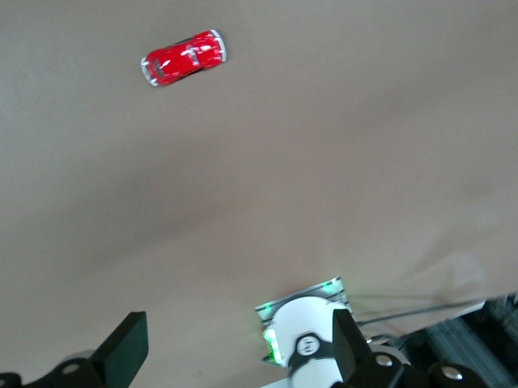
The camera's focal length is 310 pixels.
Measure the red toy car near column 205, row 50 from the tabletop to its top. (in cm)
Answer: It stands 2.5 cm high.
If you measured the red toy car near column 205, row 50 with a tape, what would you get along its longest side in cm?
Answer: 12.2 cm.
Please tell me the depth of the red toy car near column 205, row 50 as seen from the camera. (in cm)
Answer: Roughly 42.9 cm from the viewpoint.
